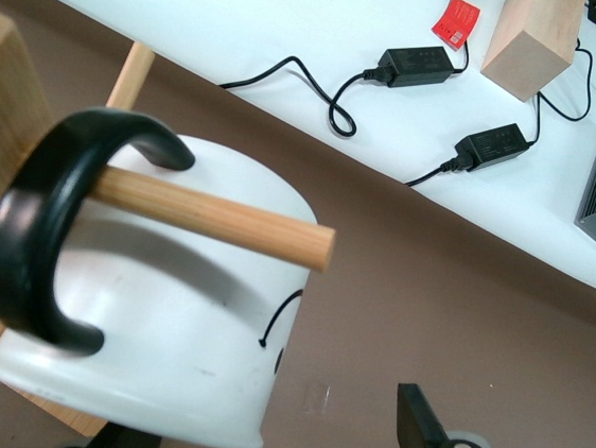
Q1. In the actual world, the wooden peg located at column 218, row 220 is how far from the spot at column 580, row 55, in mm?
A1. 955

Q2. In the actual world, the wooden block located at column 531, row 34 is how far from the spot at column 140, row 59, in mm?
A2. 619

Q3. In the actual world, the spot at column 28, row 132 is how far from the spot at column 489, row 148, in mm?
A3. 595

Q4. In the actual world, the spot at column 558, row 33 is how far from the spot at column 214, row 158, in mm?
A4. 699

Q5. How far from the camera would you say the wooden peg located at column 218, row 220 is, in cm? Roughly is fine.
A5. 9

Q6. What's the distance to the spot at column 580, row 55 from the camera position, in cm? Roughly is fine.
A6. 79

